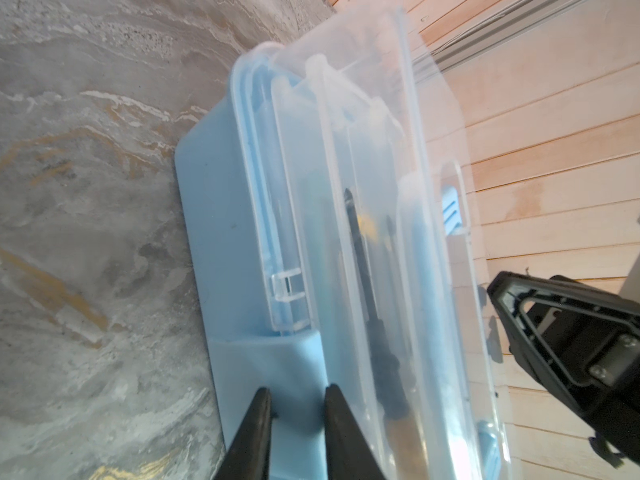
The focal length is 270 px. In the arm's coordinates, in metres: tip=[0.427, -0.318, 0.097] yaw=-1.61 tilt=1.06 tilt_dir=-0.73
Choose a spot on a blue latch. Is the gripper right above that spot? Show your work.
Blue latch: pixel (286, 361)
Going straight down, the gripper lands at: (295, 403)
Error right in the picture ≈ -0.003 m
Error up in the picture ≈ 0.013 m
Picture right, in the arm's axes = (cos(yaw), sin(yaw)) = (cos(-1.61), sin(-1.61)) = (-0.039, -0.999)
Picture up, in the arm's axes = (-sin(yaw), cos(yaw)) = (0.999, -0.039)
Move = error right × picture right + error up × picture up = -0.003 × (-0.039, -0.999) + 0.013 × (0.999, -0.039) = (0.013, 0.002) m
Goal = tip + move = (0.427, -0.318) + (0.013, 0.002) = (0.440, -0.316) m
Length of the move = √(0.013² + 0.002²) = 0.013 m
Lined up (within 0.02 m)? 0.013 < 0.02, so yes
